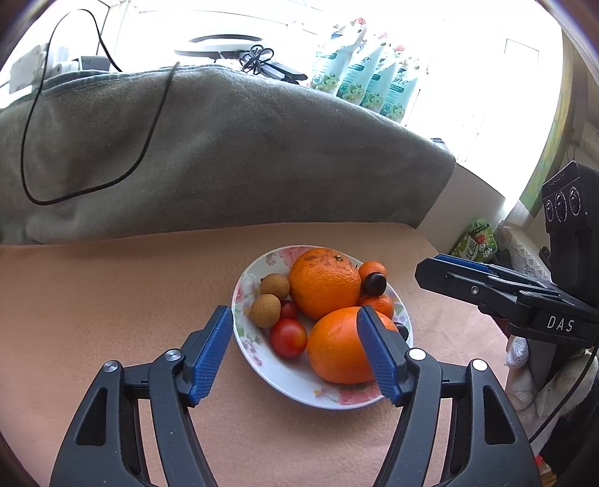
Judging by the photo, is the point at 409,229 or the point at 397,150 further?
the point at 409,229

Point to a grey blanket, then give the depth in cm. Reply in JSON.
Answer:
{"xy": [224, 149], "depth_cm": 19.7}

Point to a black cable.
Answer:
[153, 126]

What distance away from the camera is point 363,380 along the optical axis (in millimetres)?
154

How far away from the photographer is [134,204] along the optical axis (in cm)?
18.6

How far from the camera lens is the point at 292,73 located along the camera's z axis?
223 millimetres

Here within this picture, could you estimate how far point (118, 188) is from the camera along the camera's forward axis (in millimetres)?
174

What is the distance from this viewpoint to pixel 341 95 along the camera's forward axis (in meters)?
0.402

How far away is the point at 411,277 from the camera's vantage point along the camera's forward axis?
12.79 inches

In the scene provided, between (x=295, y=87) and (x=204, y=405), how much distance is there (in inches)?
12.10

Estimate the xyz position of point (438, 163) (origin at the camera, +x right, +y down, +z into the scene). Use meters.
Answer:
(0.268, -0.160, 0.348)

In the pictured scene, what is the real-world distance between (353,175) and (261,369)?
0.864 ft

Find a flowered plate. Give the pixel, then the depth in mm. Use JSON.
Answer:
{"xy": [245, 295], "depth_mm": 198}

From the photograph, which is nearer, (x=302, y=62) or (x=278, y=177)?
(x=278, y=177)

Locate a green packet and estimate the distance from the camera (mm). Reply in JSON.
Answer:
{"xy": [477, 239], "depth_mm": 595}

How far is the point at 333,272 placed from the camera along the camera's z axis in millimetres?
201

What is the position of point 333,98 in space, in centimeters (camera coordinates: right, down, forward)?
(4.4, -17.6, 22.5)

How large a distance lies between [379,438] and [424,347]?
0.429ft

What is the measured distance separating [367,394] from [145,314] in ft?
0.679

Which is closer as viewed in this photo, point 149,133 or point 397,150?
point 149,133

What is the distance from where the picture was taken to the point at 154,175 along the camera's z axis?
18.4 centimetres
